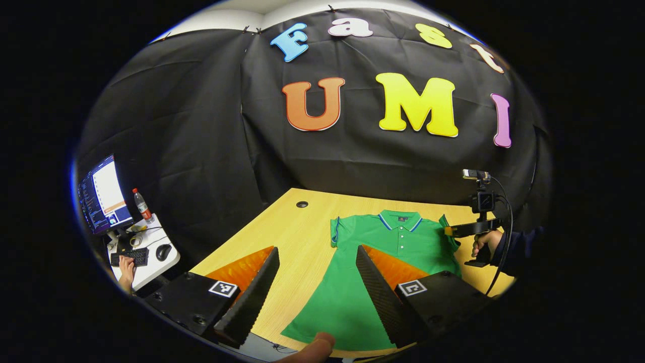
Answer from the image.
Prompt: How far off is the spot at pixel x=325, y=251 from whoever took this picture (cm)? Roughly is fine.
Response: Roughly 41 cm.

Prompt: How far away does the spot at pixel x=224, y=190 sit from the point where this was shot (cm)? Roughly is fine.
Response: Roughly 73 cm.

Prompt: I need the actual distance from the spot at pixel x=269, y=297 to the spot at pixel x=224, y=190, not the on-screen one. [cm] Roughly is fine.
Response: Roughly 65 cm.

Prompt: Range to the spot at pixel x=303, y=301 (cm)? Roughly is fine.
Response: Roughly 26 cm.

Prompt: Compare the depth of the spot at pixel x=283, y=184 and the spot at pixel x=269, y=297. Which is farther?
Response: The spot at pixel x=283, y=184.

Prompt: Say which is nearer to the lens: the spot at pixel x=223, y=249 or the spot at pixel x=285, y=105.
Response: The spot at pixel x=223, y=249.

